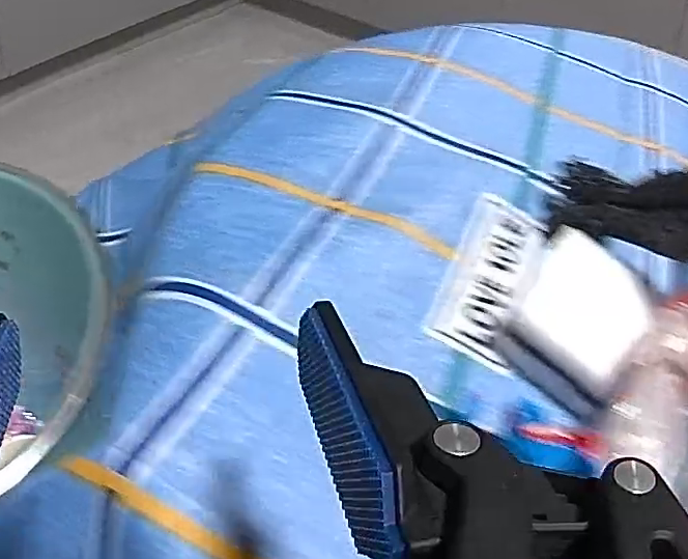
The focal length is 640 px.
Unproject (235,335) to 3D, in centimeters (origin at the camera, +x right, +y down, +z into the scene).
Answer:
(-3.7, 2.0, 22.2)

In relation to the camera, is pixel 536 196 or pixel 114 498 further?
pixel 536 196

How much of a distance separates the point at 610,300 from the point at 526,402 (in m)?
0.051

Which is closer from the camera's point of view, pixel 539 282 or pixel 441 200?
pixel 539 282

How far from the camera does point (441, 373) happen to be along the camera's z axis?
0.234 m

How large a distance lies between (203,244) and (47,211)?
95 millimetres

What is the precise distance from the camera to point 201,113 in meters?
1.414

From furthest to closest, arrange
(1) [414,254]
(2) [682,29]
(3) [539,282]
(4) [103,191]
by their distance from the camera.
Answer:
(2) [682,29]
(4) [103,191]
(1) [414,254]
(3) [539,282]

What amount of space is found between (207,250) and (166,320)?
4.1 cm

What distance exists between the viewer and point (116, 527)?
16.9cm

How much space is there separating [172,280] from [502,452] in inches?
7.05

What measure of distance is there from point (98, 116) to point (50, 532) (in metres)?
1.343

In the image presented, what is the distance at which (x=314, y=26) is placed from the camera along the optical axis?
1.771 metres

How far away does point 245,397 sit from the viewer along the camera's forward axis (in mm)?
205

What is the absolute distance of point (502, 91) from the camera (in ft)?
1.253

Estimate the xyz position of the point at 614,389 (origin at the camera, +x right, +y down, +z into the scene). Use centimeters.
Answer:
(10.1, 4.3, 21.8)

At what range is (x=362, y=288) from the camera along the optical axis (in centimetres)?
25.3

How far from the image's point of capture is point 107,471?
17.6 centimetres

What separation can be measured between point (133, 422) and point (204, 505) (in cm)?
3.5

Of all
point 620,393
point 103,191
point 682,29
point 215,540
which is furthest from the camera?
point 682,29

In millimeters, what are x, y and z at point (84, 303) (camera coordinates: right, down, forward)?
(-113, 13, 267)

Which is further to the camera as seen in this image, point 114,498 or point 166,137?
point 166,137

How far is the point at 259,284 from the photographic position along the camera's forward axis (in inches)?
9.51
